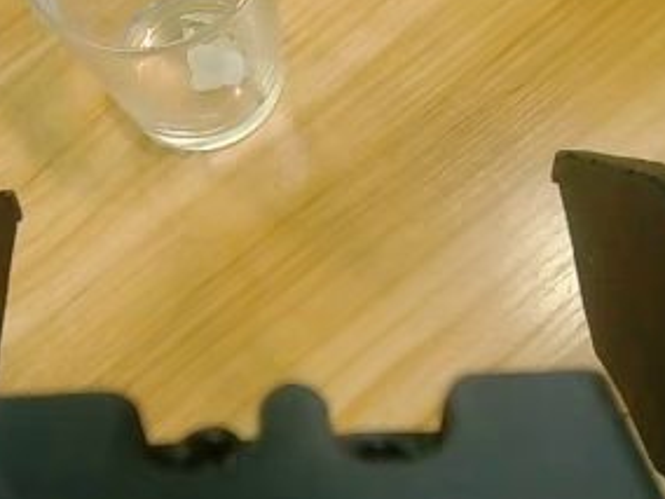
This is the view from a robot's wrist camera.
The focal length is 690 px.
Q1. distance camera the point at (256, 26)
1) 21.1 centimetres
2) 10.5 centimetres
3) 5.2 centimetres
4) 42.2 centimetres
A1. 1

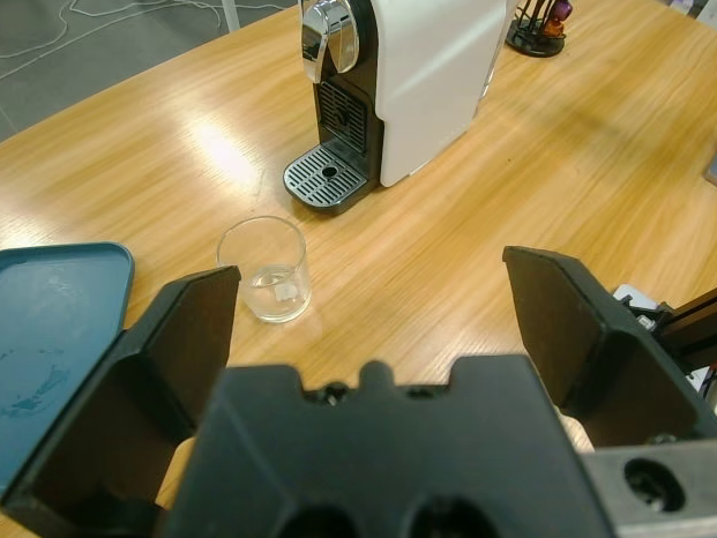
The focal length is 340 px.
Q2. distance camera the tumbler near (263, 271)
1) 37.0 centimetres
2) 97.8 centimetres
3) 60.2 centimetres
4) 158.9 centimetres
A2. 1

